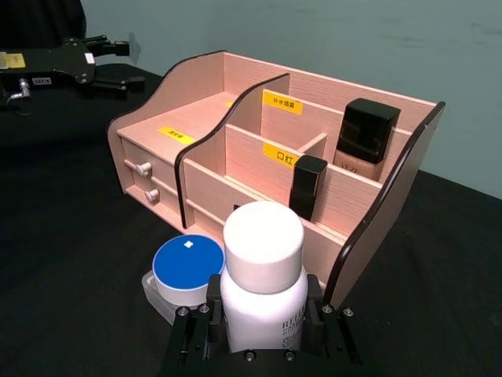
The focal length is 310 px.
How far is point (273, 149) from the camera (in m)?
0.277
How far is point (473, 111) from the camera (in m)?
0.379
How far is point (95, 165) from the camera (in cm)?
42.9
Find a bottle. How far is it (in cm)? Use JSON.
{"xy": [263, 271], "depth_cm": 11.8}
